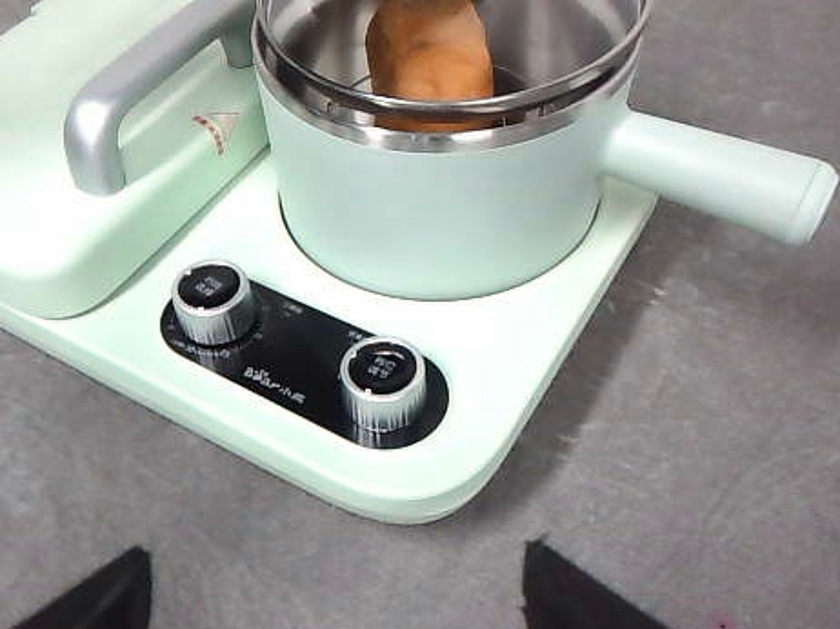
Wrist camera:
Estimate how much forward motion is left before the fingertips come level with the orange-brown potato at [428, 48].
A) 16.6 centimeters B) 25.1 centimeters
B
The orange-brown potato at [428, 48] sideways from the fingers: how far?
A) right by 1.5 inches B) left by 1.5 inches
A
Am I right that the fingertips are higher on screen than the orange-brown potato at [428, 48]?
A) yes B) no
B
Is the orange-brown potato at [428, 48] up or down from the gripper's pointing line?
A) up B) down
A
